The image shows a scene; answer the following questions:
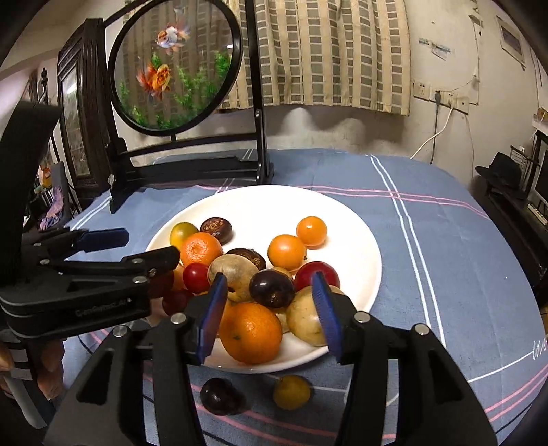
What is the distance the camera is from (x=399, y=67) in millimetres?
515

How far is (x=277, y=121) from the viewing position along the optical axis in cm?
90.0

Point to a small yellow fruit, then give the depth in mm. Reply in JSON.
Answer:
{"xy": [291, 391], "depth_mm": 109}

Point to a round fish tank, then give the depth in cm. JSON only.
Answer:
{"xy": [175, 65], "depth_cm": 25.9}

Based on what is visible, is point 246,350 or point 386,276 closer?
point 246,350

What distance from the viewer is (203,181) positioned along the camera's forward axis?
1.374ft

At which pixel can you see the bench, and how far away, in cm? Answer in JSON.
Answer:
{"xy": [445, 261], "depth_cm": 18.5}

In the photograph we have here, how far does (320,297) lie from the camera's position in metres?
0.104

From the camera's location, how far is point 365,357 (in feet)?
0.179

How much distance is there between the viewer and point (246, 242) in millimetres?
258

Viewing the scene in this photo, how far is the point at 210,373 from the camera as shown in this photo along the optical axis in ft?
0.446

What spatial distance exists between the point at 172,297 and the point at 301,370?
122mm

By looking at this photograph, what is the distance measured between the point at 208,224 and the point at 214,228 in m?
0.012

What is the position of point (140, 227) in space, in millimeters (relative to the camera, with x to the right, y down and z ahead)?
(-217, 6, 302)

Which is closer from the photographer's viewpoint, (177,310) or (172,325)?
(172,325)

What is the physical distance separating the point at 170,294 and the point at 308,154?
16.64 inches

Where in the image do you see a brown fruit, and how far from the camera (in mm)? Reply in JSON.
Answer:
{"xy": [235, 273], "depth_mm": 150}

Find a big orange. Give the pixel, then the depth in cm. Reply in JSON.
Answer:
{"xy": [250, 333], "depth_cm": 11.8}

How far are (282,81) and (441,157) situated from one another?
32.67 inches

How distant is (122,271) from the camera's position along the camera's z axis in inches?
3.39

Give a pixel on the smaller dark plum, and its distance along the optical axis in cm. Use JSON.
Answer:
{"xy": [272, 288], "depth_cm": 13.6}

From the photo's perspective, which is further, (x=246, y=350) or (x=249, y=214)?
(x=249, y=214)

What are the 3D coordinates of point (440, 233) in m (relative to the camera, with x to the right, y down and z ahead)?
(0.232, 0.013, 0.220)
